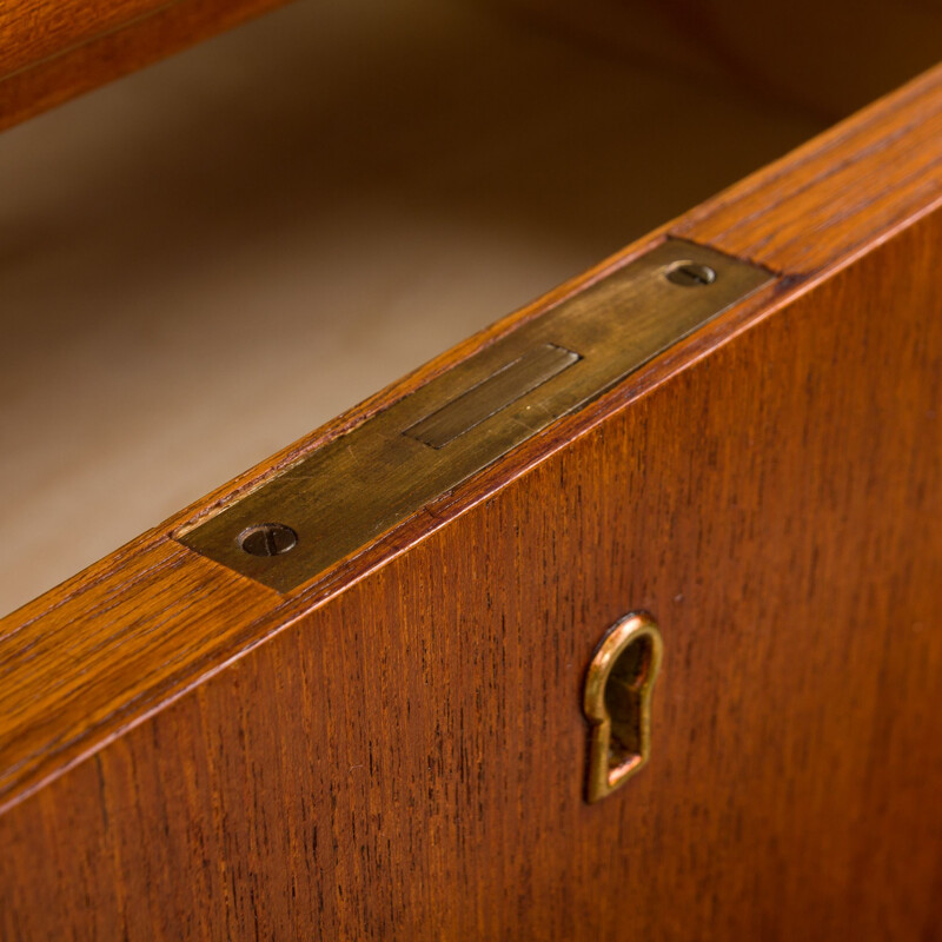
the brass lock plate at [469, 413] distance to camera - 24.5 centimetres.
